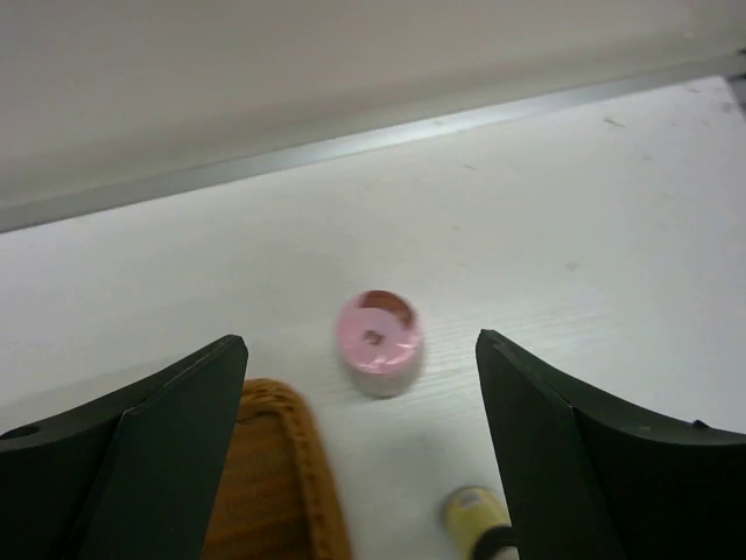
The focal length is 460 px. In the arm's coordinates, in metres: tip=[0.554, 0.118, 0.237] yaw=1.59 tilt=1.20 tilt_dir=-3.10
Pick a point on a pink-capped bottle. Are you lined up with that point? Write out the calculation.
Pink-capped bottle: pixel (379, 340)
Going straight down, the gripper lands at: (391, 397)
Gap right in the picture ≈ -0.001 m
Gap up in the picture ≈ 0.023 m
Picture right, in the arm's axes = (cos(yaw), sin(yaw)) = (cos(1.59), sin(1.59)) = (-0.019, 1.000)
Picture up, in the arm's axes = (-sin(yaw), cos(yaw)) = (-1.000, -0.019)
Move = gap right * picture right + gap up * picture up = -0.001 * (-0.019, 1.000) + 0.023 * (-1.000, -0.019) = (-0.023, -0.001) m
Target = tip + move = (0.554, 0.118) + (-0.023, -0.001) = (0.531, 0.117) m
Distance to move = sqrt((-0.023)^2 + (-0.001)^2) = 0.023 m
Lined up (within 0.02 m)? 0.023 >= 0.02, so no
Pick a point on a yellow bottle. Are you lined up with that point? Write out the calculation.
Yellow bottle: pixel (472, 513)
Going straight down, the gripper lands at: (391, 397)
Gap right in the picture ≈ 0.051 m
Gap up in the picture ≈ -0.075 m
Picture right, in the arm's axes = (cos(yaw), sin(yaw)) = (cos(1.59), sin(1.59)) = (-0.019, 1.000)
Picture up, in the arm's axes = (-sin(yaw), cos(yaw)) = (-1.000, -0.019)
Move = gap right * picture right + gap up * picture up = 0.051 * (-0.019, 1.000) + (-0.075) * (-1.000, -0.019) = (0.074, 0.052) m
Target = tip + move = (0.554, 0.118) + (0.074, 0.052) = (0.628, 0.170) m
Distance to move = sqrt(0.074^2 + 0.052^2) = 0.090 m
Lined up (within 0.02 m)? 0.090 >= 0.02, so no
